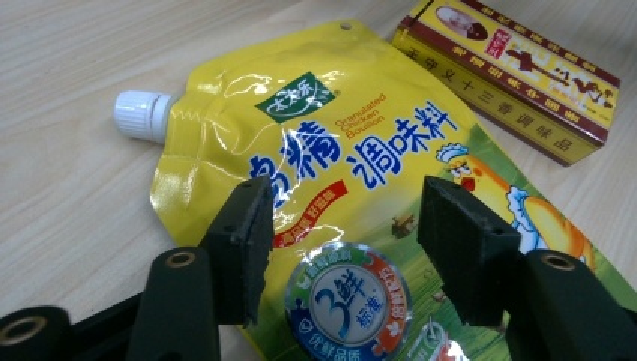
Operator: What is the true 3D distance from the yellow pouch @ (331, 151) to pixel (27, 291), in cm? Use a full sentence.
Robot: The yellow pouch @ (331, 151) and pixel (27, 291) sit about 12.0 cm from each other.
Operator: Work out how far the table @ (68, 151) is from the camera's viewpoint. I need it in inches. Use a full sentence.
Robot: Along the camera's viewing axis, the table @ (68, 151) is 5.4 in out.
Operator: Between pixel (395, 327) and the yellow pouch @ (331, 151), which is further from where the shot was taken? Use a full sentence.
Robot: Checking the yellow pouch @ (331, 151) against pixel (395, 327), the farther from the camera turns out to be the yellow pouch @ (331, 151).
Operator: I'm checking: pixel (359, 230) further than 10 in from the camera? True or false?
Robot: false
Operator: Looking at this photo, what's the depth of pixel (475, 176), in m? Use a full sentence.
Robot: From where the picture was taken, pixel (475, 176) is about 0.138 m away.
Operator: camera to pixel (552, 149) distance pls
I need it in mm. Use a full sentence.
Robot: The distance between the lens and pixel (552, 149) is 177 mm.
